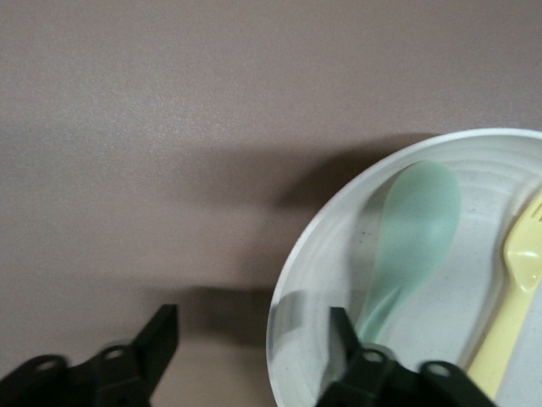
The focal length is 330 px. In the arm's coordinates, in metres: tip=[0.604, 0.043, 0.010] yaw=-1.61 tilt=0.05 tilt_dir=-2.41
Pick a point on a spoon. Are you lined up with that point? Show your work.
Spoon: at (415, 229)
Going straight down, the gripper lands at: (253, 318)
Offset right in the picture ≈ 0.081 m
Offset up in the picture ≈ 0.049 m
Picture right, in the arm's axes = (cos(yaw), sin(yaw)) = (cos(-1.61), sin(-1.61)) = (-0.039, -0.999)
Picture up, in the arm's axes = (-sin(yaw), cos(yaw)) = (0.999, -0.039)
Move = offset right × picture right + offset up × picture up = 0.081 × (-0.039, -0.999) + 0.049 × (0.999, -0.039) = (0.046, -0.083) m
Goal = tip + move = (0.604, 0.043) + (0.046, -0.083) = (0.650, -0.040) m
Length of the move = √(0.046² + (-0.083)²) = 0.095 m
Lined up (within 0.02 m)? 0.095 ≥ 0.02, so no
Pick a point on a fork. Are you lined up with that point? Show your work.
Fork: at (518, 280)
Going straight down, the gripper lands at: (253, 318)
Offset right in the picture ≈ 0.141 m
Offset up in the picture ≈ 0.020 m
Picture right, in the arm's axes = (cos(yaw), sin(yaw)) = (cos(-1.61), sin(-1.61)) = (-0.039, -0.999)
Picture up, in the arm's axes = (-sin(yaw), cos(yaw)) = (0.999, -0.039)
Move = offset right × picture right + offset up × picture up = 0.141 × (-0.039, -0.999) + 0.020 × (0.999, -0.039) = (0.014, -0.142) m
Goal = tip + move = (0.604, 0.043) + (0.014, -0.142) = (0.618, -0.099) m
Length of the move = √(0.014² + (-0.142)²) = 0.143 m
Lined up (within 0.02 m)? 0.143 ≥ 0.02, so no
